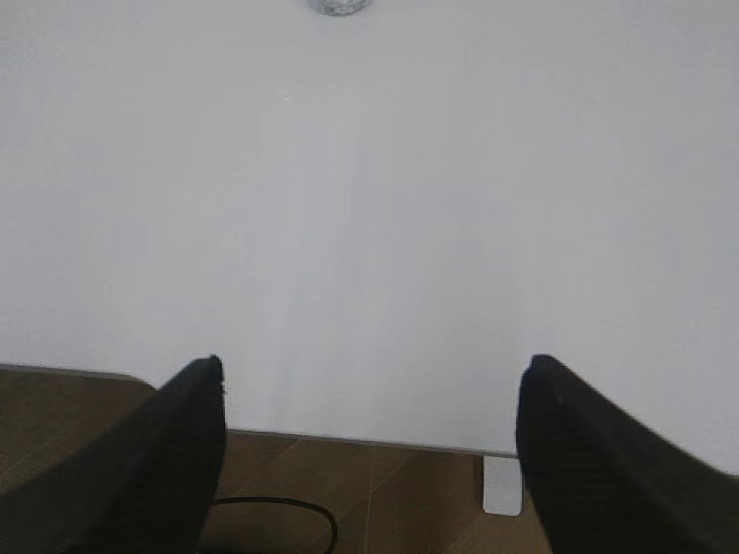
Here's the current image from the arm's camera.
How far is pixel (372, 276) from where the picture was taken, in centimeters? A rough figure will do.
36 cm

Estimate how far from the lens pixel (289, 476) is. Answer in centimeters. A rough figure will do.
110 cm

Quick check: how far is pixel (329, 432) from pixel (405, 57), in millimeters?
284 mm

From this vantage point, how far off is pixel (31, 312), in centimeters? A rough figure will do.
35 cm

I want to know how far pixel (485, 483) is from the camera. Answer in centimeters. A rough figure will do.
110 cm

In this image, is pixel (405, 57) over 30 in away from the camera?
no

